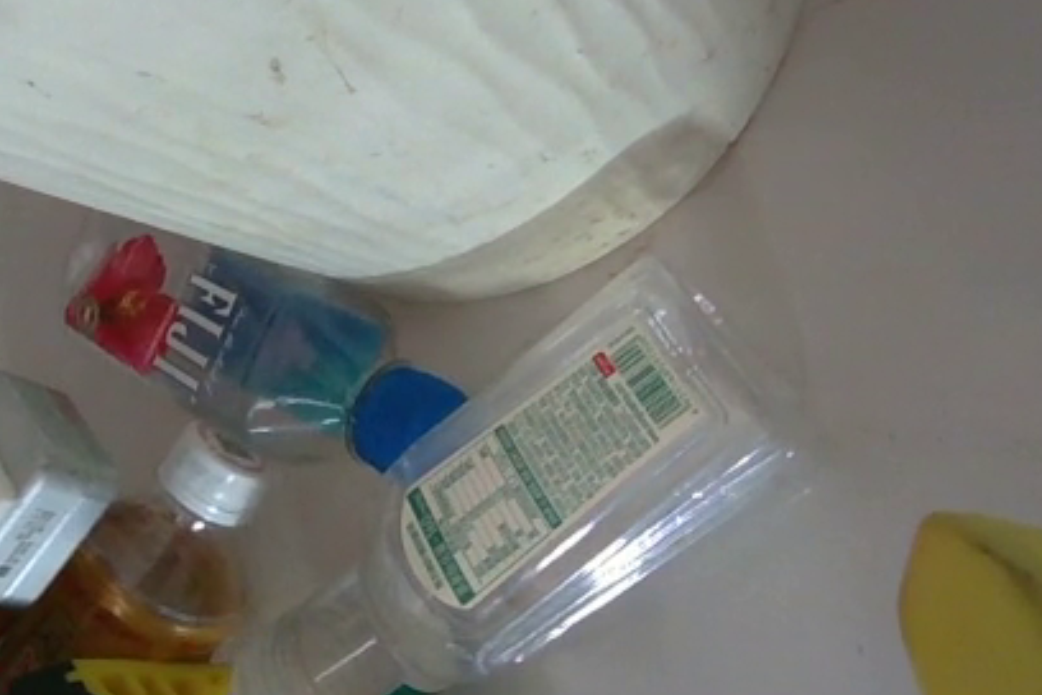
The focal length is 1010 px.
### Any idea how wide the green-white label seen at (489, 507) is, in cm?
About 3 centimeters.

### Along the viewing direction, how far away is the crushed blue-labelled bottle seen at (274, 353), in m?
About 0.29 meters.

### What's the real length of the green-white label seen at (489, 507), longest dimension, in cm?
About 8 centimeters.

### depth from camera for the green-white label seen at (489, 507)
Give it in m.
About 0.23 meters.

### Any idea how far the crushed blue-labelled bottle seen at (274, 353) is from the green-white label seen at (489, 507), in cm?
About 9 centimeters.

